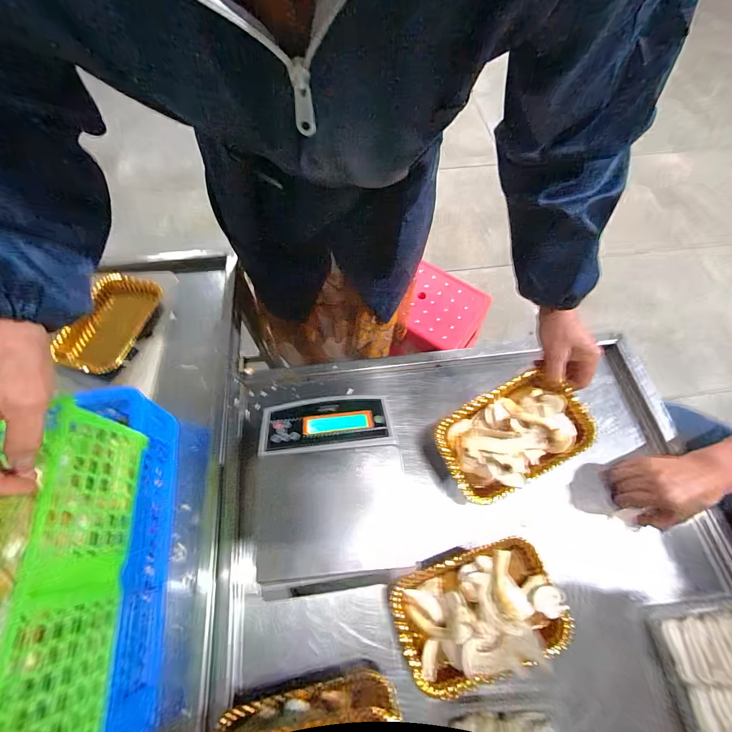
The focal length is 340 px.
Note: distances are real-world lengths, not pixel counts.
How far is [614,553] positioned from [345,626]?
37.3 centimetres

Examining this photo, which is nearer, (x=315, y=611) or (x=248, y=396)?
(x=315, y=611)

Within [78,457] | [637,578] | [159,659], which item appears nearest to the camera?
[78,457]

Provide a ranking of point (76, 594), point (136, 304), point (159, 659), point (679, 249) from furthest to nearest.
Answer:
1. point (679, 249)
2. point (136, 304)
3. point (159, 659)
4. point (76, 594)

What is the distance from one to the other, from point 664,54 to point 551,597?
0.527m

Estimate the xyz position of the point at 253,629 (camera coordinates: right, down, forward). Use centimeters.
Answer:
(-13.9, 32.6, 41.8)

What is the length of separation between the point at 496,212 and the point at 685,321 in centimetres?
86.5

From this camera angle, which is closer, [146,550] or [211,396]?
[146,550]

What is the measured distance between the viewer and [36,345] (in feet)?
0.854

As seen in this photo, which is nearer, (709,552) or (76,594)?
(76,594)

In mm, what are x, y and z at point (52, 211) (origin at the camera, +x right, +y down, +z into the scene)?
(-258, -127, 278)

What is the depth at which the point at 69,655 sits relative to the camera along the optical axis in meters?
0.283

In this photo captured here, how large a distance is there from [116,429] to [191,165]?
57.25 inches

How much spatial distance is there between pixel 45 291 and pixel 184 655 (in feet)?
1.396

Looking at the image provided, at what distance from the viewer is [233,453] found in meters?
0.501

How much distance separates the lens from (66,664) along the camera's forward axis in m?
0.281

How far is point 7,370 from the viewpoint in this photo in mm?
243

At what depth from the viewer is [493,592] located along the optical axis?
15.37 inches

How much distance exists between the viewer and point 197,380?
22.47 inches

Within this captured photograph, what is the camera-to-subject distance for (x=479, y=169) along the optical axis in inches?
50.44

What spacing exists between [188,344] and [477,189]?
1.205m

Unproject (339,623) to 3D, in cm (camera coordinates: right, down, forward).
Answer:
(-3.5, 33.1, 43.5)

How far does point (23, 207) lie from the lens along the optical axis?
26.3 centimetres
